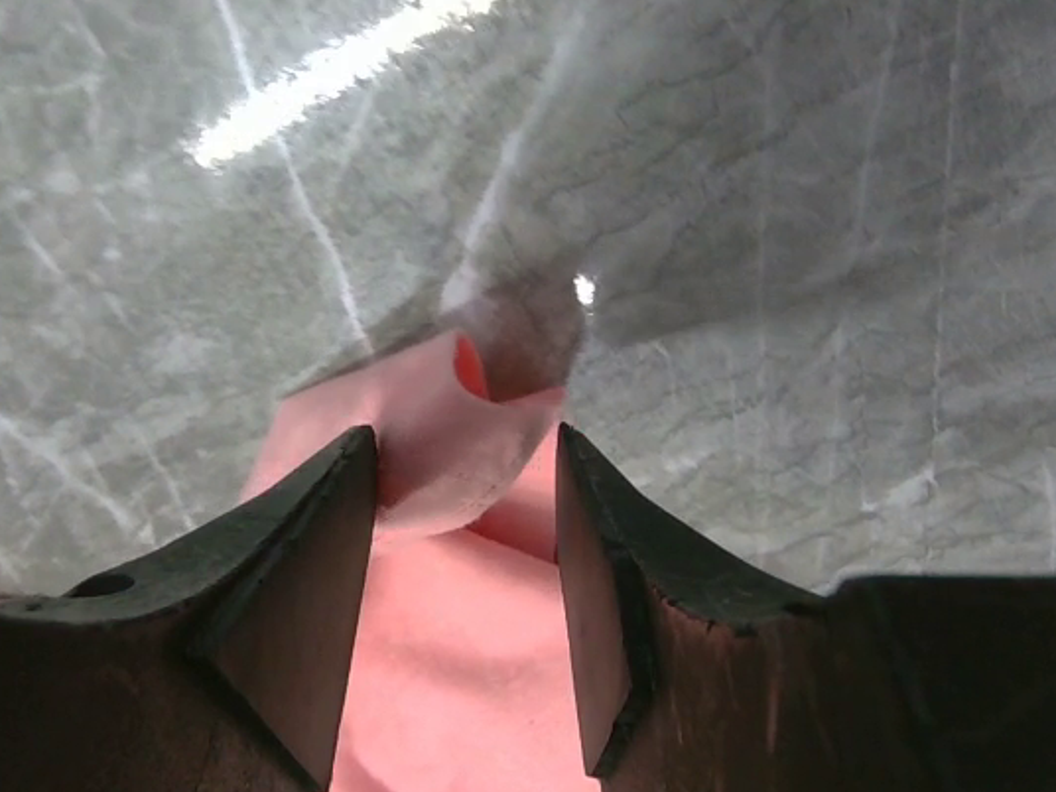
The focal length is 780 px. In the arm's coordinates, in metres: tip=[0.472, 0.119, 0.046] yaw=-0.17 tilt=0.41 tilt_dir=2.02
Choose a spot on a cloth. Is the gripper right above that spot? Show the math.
Cloth: at (460, 733)
Where the gripper would land: (466, 439)
Offset right in the picture ~ -0.003 m
Offset up in the picture ~ -0.095 m
Picture right, in the arm's axes = (cos(yaw), sin(yaw)) = (cos(-0.17), sin(-0.17)) = (0.986, -0.169)
Picture up, in the arm's axes = (-sin(yaw), cos(yaw)) = (0.169, 0.986)
Move = offset right * picture right + offset up * picture up = -0.003 * (0.986, -0.169) + (-0.095) * (0.169, 0.986) = (-0.019, -0.093) m
Target = tip + move = (0.472, 0.119) + (-0.019, -0.093) = (0.453, 0.026) m
Length of the move = sqrt((-0.019)**2 + (-0.093)**2) = 0.095 m
Lined up (within 0.02 m)? 0.095 >= 0.02, so no
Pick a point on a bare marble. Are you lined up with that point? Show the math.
Bare marble: at (739, 156)
Where the gripper would land: (466, 439)
Offset right in the picture ~ 0.044 m
Offset up in the picture ~ 0.051 m
Picture right, in the arm's axes = (cos(yaw), sin(yaw)) = (cos(-0.17), sin(-0.17)) = (0.986, -0.169)
Picture up, in the arm's axes = (-sin(yaw), cos(yaw)) = (0.169, 0.986)
Move = offset right * picture right + offset up * picture up = 0.044 * (0.986, -0.169) + 0.051 * (0.169, 0.986) = (0.052, 0.043) m
Target = tip + move = (0.472, 0.119) + (0.052, 0.043) = (0.524, 0.162) m
Length of the move = sqrt(0.052**2 + 0.043**2) = 0.067 m
Lined up (within 0.02 m)? 0.067 >= 0.02, so no
